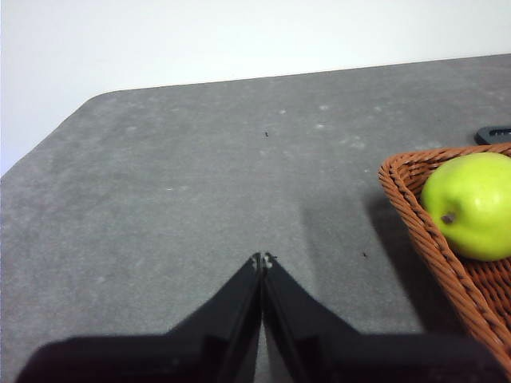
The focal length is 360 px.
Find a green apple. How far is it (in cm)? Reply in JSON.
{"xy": [471, 204], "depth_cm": 22.3}
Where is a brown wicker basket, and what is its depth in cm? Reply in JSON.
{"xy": [414, 207], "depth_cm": 23.4}
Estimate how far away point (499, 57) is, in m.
0.708
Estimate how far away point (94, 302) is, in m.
0.277
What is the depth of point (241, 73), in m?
0.728
